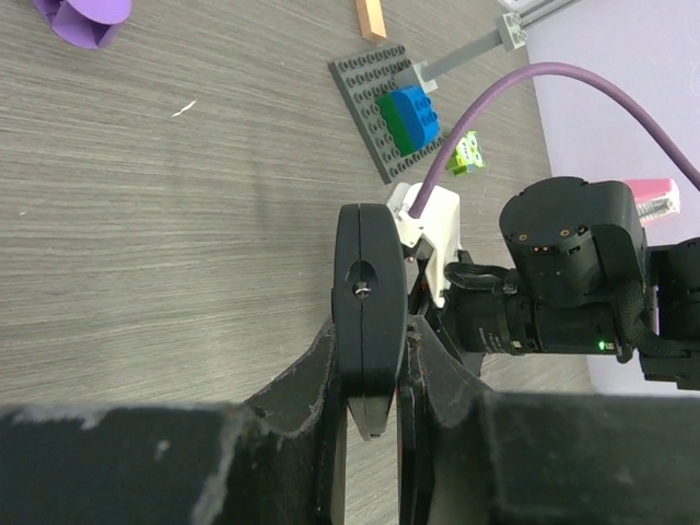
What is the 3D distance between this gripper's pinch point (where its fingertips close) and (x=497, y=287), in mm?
189

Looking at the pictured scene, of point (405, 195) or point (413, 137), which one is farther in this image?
point (413, 137)

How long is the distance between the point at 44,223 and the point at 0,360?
74mm

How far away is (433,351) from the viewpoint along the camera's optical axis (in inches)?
4.13

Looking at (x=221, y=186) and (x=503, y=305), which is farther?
(x=221, y=186)

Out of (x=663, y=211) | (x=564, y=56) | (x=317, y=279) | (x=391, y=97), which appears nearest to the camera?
(x=317, y=279)

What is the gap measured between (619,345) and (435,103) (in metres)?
0.400

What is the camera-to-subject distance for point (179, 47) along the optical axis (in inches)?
13.76

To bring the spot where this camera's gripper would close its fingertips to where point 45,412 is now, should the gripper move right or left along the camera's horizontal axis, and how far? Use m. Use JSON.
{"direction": "left", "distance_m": 0.031}

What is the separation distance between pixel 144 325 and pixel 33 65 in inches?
6.35

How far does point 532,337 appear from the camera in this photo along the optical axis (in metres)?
0.299

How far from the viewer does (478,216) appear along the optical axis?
605 millimetres

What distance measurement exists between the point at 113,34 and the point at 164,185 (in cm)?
9.7

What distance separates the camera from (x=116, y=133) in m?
0.307

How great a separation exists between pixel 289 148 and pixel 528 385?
0.447 metres

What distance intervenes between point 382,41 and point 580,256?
38.0 cm

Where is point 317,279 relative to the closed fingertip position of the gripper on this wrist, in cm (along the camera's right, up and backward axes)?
(-3.5, 0.5, -24.9)

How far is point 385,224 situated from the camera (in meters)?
0.095

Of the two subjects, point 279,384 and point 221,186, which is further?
point 221,186

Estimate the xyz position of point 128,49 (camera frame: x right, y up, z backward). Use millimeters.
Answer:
(-145, 141, -323)

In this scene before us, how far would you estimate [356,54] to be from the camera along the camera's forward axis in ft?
1.559

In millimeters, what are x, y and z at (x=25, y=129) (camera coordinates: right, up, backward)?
(-178, 73, -274)

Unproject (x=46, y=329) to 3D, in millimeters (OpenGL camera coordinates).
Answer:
(-160, -36, -263)

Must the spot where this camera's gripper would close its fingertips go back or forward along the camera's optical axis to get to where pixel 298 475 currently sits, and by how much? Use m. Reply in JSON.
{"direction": "back", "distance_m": 0.098}

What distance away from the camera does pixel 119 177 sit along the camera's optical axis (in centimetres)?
30.4

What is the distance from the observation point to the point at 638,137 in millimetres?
750

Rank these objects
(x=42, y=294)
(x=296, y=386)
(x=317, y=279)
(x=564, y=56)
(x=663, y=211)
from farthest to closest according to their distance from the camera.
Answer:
(x=564, y=56) > (x=663, y=211) > (x=317, y=279) > (x=42, y=294) > (x=296, y=386)
